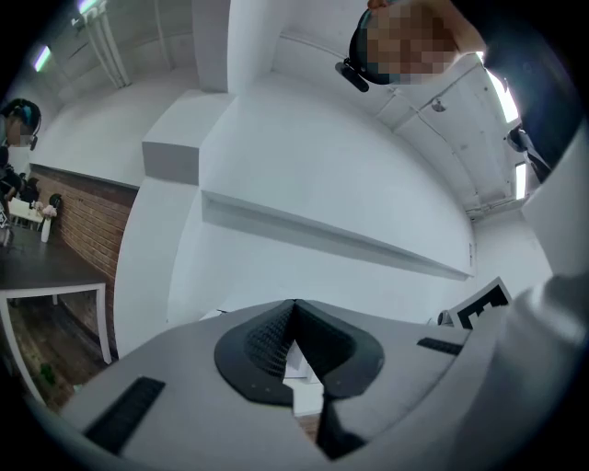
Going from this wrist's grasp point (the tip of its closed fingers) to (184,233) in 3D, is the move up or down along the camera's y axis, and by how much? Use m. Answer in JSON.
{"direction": "up", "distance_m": 0.057}

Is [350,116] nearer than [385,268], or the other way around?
[385,268]

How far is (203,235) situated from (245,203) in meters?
0.332

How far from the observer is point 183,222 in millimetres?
586

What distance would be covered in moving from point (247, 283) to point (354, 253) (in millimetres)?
800

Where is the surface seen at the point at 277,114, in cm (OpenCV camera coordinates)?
(-13.5, -96.0, 90.7)

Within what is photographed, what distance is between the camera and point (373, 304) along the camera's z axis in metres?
0.975

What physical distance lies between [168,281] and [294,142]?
3.760 ft

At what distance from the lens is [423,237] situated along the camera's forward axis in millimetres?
1114

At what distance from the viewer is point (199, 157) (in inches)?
21.43

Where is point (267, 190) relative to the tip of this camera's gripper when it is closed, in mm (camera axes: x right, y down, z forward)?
(-162, -299, 654)

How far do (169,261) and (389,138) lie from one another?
2.372 m

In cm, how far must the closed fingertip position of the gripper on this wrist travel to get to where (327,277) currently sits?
87.7

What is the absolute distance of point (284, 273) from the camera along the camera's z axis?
2.808ft

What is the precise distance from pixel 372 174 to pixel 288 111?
89.0 centimetres

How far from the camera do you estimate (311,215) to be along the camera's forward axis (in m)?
0.808

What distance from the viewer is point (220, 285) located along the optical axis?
0.742 metres

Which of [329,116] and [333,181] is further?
[329,116]

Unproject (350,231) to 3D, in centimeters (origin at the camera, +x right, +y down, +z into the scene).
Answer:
(36.4, -1.6, 86.8)

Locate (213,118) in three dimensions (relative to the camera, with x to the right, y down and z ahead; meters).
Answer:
(-0.439, -0.634, 0.564)

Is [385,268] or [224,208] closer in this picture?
[224,208]

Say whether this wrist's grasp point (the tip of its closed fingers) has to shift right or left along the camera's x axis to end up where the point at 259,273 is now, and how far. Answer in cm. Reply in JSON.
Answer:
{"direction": "left", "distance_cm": 21.8}

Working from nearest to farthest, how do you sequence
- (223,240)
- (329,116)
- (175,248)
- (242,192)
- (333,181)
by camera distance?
(175,248) < (242,192) < (223,240) < (333,181) < (329,116)

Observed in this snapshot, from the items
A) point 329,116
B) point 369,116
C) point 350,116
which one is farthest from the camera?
point 369,116

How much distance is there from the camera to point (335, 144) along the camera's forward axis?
0.997 metres

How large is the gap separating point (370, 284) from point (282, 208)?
90.5cm

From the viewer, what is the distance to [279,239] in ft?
2.925
